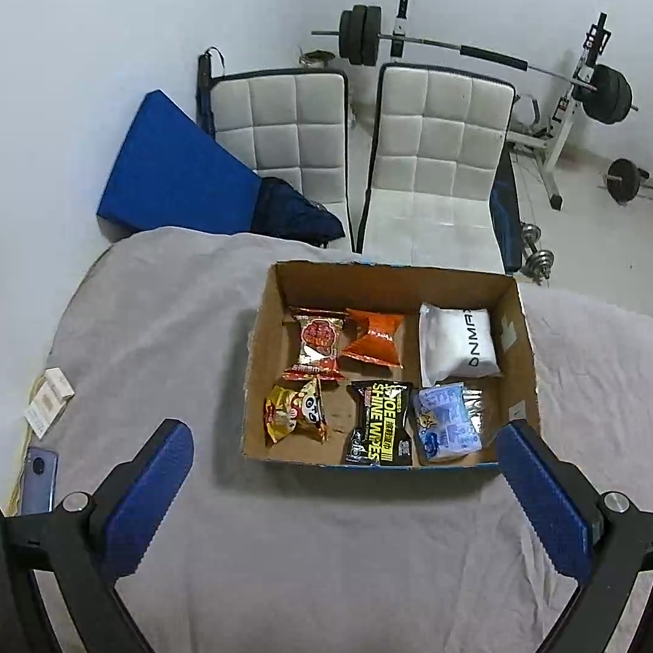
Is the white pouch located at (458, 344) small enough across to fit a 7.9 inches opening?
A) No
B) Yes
B) Yes

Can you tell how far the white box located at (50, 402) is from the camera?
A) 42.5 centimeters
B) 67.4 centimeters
A) 42.5 centimeters

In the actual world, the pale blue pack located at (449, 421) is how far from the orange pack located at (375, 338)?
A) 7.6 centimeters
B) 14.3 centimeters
B) 14.3 centimeters

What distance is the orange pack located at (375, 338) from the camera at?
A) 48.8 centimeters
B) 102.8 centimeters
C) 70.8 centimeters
A) 48.8 centimeters

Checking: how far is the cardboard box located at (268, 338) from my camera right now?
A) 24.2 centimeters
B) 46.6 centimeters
B) 46.6 centimeters

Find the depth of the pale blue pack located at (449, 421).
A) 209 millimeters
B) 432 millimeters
B) 432 millimeters

